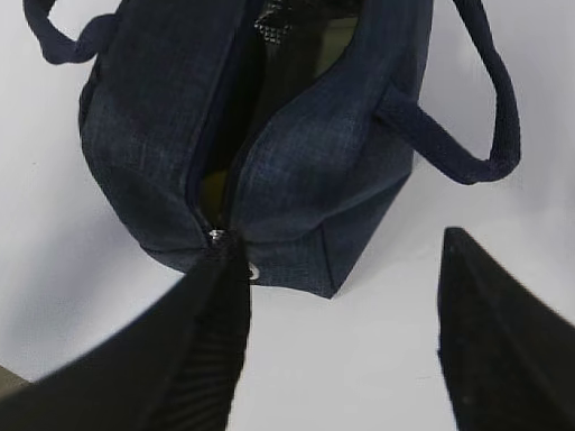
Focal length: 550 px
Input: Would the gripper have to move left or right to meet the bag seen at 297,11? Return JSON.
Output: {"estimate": "left"}
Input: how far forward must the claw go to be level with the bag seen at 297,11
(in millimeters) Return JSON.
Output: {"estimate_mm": 359}
